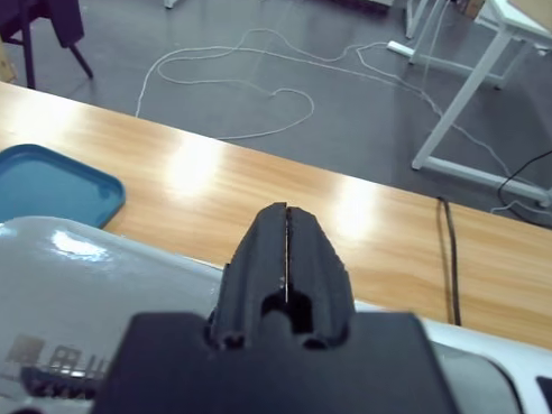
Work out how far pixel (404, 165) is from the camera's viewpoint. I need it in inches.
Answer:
Looks like 68.9 inches.
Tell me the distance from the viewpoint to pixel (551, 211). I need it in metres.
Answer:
It's roughly 1.712 metres from the lens.
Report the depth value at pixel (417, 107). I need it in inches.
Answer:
Estimated at 85.4 inches.
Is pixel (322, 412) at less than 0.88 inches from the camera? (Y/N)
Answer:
N.
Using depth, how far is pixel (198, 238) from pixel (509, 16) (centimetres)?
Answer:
approx 140.3 centimetres
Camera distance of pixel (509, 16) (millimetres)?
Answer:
About 1200 millimetres from the camera.
